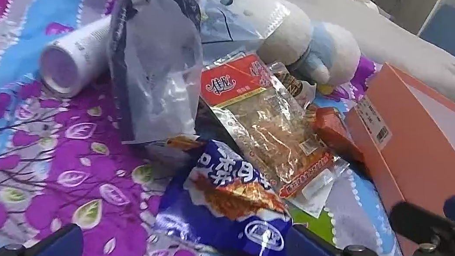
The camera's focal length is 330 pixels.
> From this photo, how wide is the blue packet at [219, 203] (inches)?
about 3.8 in
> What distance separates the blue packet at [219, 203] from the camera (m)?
about 0.244 m
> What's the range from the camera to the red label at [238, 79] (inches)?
about 13.9 in
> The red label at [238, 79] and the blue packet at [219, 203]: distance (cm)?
about 16.4 cm
